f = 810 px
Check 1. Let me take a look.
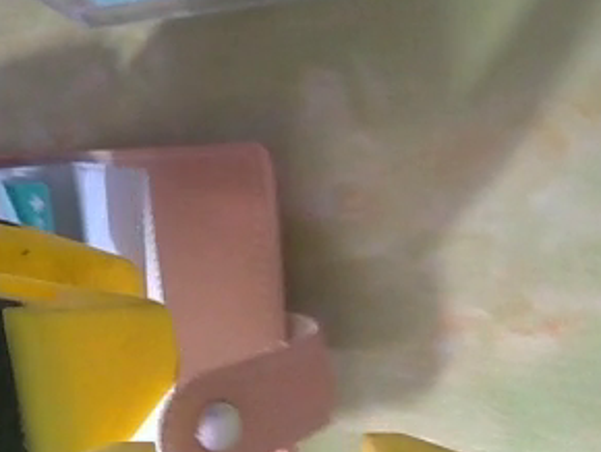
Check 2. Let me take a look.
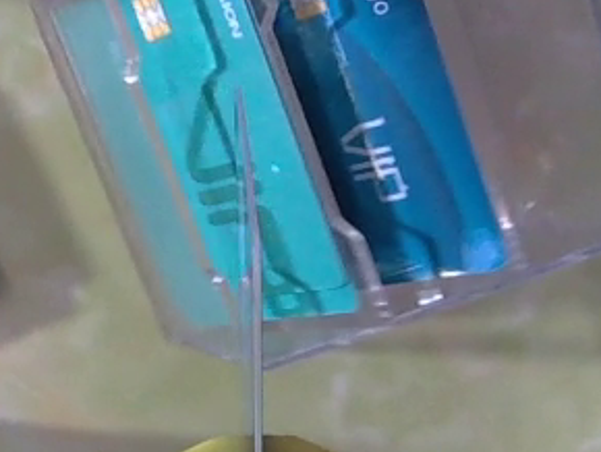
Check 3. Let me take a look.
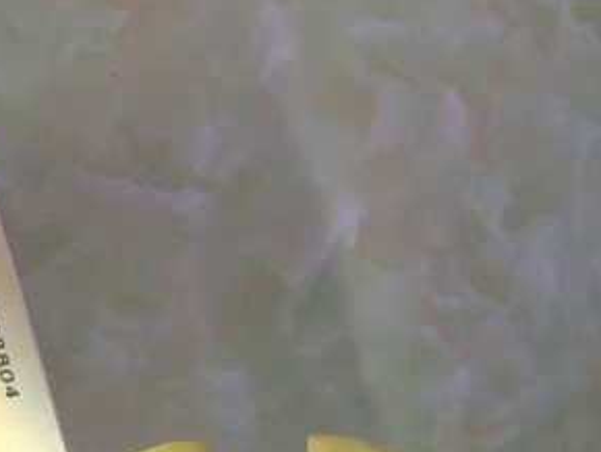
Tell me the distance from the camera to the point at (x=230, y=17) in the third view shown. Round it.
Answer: 7in
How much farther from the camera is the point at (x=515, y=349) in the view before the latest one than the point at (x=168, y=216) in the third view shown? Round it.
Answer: 3in
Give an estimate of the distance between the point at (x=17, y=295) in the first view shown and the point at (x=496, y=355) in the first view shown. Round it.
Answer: 4in
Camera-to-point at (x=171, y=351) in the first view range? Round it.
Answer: 6in
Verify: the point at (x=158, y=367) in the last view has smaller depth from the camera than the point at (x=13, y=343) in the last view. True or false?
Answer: false
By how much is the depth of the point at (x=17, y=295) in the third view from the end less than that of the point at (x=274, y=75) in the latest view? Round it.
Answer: 2in
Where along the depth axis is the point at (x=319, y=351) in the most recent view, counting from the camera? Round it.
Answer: 7in
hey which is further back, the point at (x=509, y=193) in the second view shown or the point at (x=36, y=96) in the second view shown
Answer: the point at (x=509, y=193) in the second view shown
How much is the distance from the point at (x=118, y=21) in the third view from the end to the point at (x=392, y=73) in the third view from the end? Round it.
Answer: 3in
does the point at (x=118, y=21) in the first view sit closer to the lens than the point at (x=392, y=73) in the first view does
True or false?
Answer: false
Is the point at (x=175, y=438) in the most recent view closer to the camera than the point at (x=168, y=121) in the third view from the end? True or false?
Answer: true
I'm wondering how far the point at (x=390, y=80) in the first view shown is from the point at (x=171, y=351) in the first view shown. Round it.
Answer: 3in
